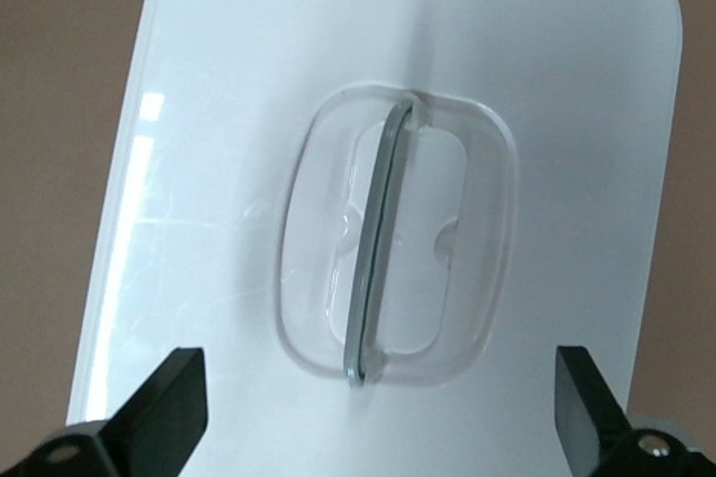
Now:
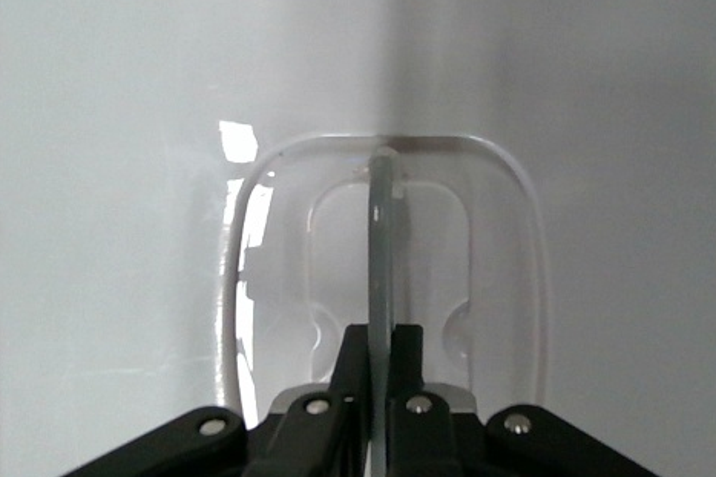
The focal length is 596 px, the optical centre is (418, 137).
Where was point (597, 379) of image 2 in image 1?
[538, 287]
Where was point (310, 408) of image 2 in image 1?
on the gripper
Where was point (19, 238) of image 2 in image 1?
[132, 123]
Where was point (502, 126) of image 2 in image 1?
[489, 93]
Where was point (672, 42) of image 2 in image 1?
[616, 48]
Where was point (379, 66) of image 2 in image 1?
[407, 37]
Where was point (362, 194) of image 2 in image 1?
[383, 128]
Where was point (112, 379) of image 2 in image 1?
[184, 238]
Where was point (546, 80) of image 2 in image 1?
[525, 64]
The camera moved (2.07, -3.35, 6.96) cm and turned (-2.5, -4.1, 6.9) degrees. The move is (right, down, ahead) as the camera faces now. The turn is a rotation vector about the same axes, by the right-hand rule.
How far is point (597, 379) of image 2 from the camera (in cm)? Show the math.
Match in image 1: (538, 287)
Lens distortion: small
Corrected for the turn = (538, 287) rotated by (2.5, 4.1, -6.9) degrees = (598, 244)
Disparity in y = 244 - 379 = -135 px
Pixels from centre = 244 - 137 = 107 px
Depth = (focal length * move down - pixels from centre * move ahead) / disparity = (596 * (-3.35) - 107 * 6.96) / (-135) = (-1996.6 - 744.72) / (-135) = -2741.32 / (-135) = 20.3 cm
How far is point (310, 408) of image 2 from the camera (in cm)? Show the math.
Match in image 1: it moves with the camera, so can't triangulate
Estimated depth ~ 11.7 cm
